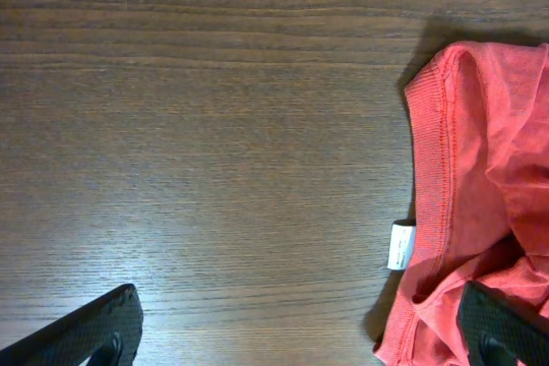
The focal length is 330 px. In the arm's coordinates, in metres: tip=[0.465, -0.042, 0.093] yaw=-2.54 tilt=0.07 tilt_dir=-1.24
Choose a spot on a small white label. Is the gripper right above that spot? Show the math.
Small white label: at (402, 237)
Where the gripper would land: (298, 177)
Gap right in the image: about 0.064 m
Gap up in the image: about -0.041 m
Image right, in the arm's axes = (cos(yaw), sin(yaw)) = (cos(-2.54), sin(-2.54)) = (-0.824, -0.566)
Image up, in the arm's axes = (-sin(yaw), cos(yaw)) = (0.566, -0.824)
Move = gap right * image right + gap up * image up = 0.064 * (-0.824, -0.566) + (-0.041) * (0.566, -0.824) = (-0.076, -0.002) m
Target = tip + move = (0.465, -0.042) + (-0.076, -0.002) = (0.389, -0.044) m
Distance to move = sqrt((-0.076)^2 + (-0.002)^2) = 0.076 m
Lined up (within 0.02 m)? 0.076 >= 0.02, so no
